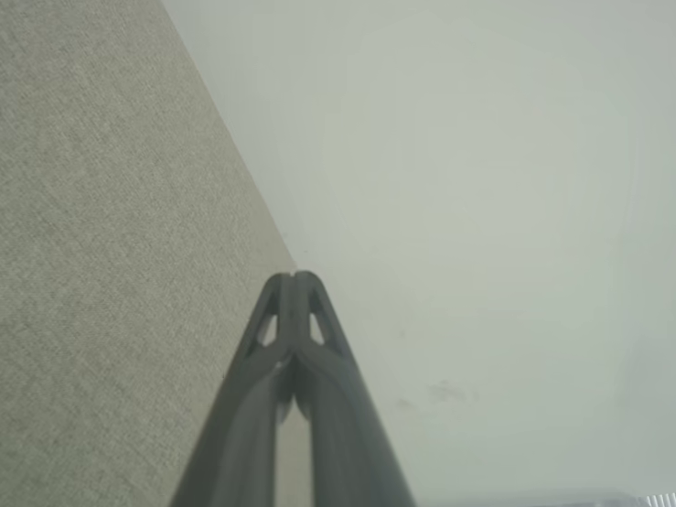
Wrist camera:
Looking at this photo, what's the depth of point x=491, y=410?
1. 0.600 m
2. 0.948 m
3. 1.498 m
4. 0.380 m
=> 2
How far back from the lens is point x=162, y=164?
1. 0.977 m
2. 0.280 m
3. 0.523 m
=> 2
distance from camera to point x=54, y=229?
1. 0.342 m
2. 0.185 m
=> 2
Could you figure out which of point x=652, y=41 and point x=203, y=195 is farther away?
1. point x=652, y=41
2. point x=203, y=195
=> 1
